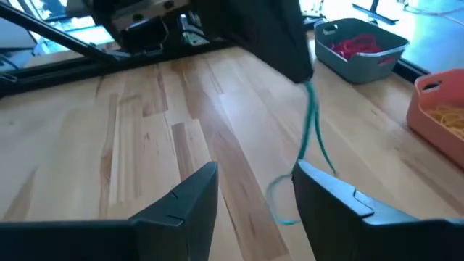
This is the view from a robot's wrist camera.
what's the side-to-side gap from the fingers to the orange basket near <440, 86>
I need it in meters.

From here, 0.272 m right.

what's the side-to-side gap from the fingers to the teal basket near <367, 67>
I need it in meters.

From here, 0.202 m right.

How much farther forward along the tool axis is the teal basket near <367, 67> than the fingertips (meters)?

About 0.296 m along the axis.

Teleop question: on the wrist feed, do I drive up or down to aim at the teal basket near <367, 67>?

Shift up.

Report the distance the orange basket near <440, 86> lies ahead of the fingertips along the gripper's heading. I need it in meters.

0.230 m more.

